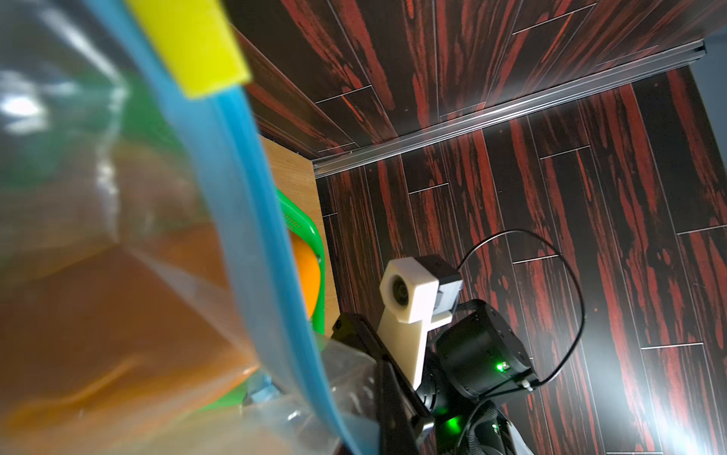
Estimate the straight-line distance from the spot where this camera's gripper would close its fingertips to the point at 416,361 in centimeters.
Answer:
9.8

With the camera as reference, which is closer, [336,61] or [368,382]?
[368,382]

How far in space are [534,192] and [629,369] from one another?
435 mm

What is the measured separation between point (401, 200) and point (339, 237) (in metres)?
0.218

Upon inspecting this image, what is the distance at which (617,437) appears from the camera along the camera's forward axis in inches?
23.19

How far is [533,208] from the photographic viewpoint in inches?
25.30

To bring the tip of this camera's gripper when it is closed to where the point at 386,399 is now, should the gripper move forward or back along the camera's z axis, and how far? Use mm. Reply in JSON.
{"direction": "back", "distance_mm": 21}

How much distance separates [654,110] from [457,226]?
489 millimetres

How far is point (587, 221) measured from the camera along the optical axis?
2.001ft

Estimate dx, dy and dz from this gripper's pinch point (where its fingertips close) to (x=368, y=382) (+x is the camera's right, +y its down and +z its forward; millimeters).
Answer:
(-2, -5, -13)

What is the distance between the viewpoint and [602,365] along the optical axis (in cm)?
59.7

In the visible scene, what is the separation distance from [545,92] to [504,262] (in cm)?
40.2

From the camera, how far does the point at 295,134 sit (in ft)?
1.929

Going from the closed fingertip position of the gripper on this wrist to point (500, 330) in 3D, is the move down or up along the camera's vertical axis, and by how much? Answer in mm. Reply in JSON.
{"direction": "down", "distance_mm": 30}

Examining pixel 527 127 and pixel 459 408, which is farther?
pixel 527 127

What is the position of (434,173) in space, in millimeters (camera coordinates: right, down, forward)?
(171, -148, 709)

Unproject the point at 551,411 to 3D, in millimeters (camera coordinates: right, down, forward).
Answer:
(438, 415, 623)

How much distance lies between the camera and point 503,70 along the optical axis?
19.31 inches

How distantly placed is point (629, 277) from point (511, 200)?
0.986 ft

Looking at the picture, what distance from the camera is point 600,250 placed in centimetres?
60.1

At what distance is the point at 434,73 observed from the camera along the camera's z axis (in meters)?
0.455

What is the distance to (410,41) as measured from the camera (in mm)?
364

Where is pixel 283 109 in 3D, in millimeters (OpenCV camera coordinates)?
(-166, -211, 470)

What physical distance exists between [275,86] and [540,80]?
0.565 meters

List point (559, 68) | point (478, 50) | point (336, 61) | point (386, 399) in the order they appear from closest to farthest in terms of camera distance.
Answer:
point (386, 399)
point (336, 61)
point (478, 50)
point (559, 68)

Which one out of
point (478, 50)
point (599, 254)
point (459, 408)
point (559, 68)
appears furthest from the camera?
point (599, 254)
